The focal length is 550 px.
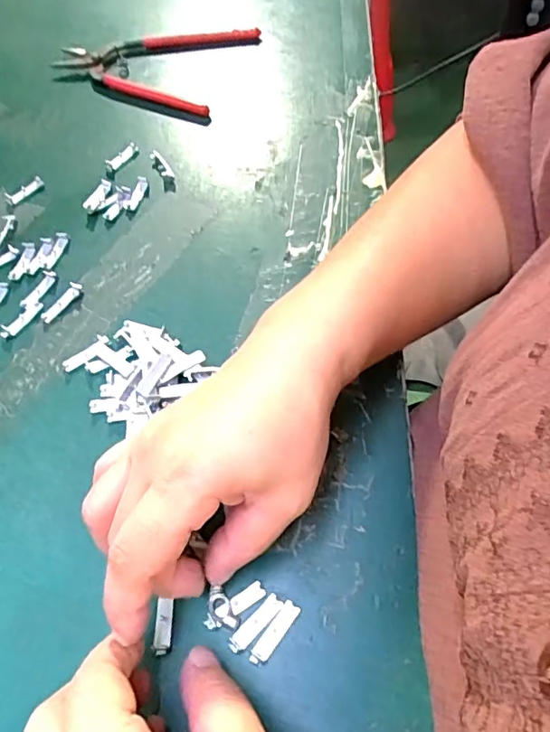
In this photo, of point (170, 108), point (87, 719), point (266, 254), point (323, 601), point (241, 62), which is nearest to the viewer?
point (87, 719)

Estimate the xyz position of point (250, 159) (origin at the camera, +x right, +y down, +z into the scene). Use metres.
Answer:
(-0.018, -0.147, 0.393)

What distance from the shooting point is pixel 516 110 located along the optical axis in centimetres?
25.9

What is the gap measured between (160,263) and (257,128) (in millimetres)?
134

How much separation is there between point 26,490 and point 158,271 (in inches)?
5.91

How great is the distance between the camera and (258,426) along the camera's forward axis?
8.28 inches

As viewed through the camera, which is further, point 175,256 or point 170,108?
point 170,108

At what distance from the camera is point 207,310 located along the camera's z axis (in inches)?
13.08

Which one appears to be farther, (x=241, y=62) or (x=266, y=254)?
(x=241, y=62)

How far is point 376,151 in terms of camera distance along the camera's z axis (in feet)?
1.275

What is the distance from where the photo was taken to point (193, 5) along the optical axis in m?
0.498

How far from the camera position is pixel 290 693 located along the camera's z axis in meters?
0.230

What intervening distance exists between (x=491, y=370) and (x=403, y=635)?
0.124 metres

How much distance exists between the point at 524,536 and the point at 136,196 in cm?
32.1

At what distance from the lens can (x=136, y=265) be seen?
353 millimetres

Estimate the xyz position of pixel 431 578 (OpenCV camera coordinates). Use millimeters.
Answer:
(66, 91, 235)

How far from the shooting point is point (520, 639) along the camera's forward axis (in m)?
0.150

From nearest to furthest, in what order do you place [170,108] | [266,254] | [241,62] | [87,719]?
[87,719]
[266,254]
[170,108]
[241,62]

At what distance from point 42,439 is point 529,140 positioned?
0.934ft

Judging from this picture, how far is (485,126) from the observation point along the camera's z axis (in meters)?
0.266

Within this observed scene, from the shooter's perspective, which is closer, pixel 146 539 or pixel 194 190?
pixel 146 539

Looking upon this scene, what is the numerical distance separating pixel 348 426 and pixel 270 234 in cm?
14.2

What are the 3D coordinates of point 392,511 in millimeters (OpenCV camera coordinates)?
(56, 70, 265)
